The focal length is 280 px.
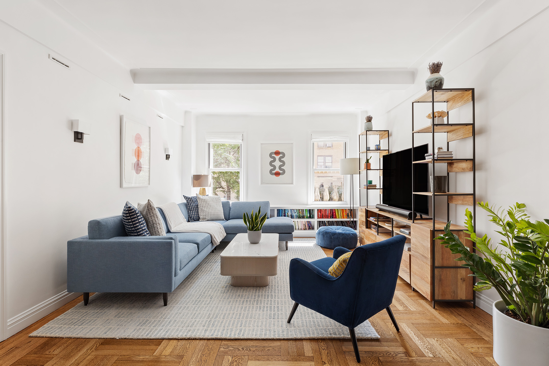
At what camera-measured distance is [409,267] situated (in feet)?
10.3

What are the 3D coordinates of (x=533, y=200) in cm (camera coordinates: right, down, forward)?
(191, 13, 207)

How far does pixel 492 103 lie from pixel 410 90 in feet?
5.32

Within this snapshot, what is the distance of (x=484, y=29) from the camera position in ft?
8.36

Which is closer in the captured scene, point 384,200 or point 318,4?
point 318,4

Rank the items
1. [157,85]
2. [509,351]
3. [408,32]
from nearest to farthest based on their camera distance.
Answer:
[509,351]
[408,32]
[157,85]

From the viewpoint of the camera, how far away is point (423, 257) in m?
2.77

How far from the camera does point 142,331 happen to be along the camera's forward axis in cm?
221

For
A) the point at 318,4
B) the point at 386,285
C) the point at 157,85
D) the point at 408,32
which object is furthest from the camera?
the point at 157,85

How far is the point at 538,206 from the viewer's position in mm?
2031

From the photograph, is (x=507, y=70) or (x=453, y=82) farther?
(x=453, y=82)

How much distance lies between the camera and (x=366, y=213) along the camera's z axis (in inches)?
181

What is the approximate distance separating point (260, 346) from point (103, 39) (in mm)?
3375

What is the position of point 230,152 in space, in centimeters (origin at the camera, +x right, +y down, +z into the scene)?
(-97, -68, 626)

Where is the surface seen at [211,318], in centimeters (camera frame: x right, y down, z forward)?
(-54, 116, 242)

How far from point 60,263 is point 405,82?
457cm

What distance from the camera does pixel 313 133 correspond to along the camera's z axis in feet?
20.2

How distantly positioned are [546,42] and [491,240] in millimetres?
1585

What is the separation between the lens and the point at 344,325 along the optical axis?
189 cm

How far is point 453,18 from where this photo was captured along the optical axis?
263cm

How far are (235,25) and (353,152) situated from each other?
160 inches

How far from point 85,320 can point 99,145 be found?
6.15ft

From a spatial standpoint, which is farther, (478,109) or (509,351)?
(478,109)
